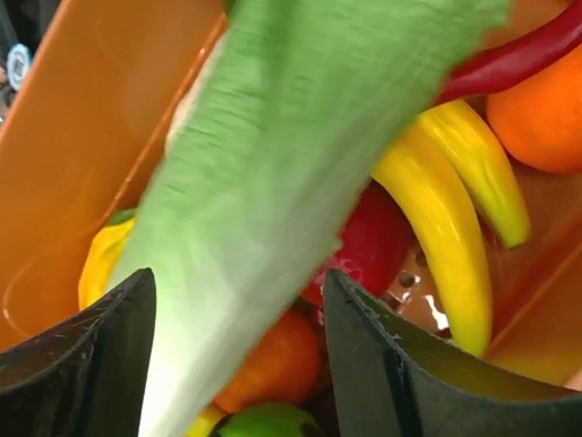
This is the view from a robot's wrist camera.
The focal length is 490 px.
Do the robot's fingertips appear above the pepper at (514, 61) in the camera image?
No.
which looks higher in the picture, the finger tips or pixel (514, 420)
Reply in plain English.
The finger tips are higher in the picture.
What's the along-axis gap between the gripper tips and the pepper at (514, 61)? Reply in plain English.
Moving straight along its axis, the tool tip reaches the level of the pepper at (514, 61) after 0.108 m.
